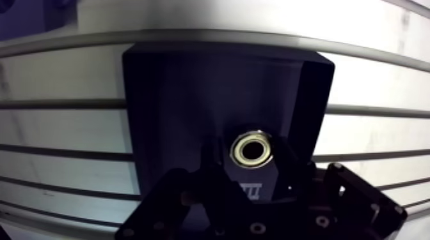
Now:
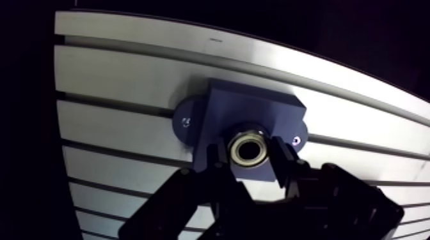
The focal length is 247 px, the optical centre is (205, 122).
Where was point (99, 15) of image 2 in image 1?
out of view
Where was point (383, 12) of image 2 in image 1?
out of view
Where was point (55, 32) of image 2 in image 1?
out of view
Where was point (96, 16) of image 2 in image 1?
out of view
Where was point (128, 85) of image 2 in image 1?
out of view
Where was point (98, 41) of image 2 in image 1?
out of view
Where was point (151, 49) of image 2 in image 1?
out of view
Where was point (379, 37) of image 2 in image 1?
out of view
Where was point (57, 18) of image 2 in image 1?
out of view
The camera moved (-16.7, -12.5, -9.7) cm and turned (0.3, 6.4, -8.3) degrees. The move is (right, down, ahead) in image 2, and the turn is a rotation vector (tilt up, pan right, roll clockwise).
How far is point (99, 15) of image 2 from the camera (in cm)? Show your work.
Same point in image 1: out of view, so can't triangulate
Depth by eye ≈ 15.9 cm
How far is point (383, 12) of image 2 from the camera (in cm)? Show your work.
Same point in image 1: out of view, so can't triangulate
Depth by eye ≈ 16.0 cm
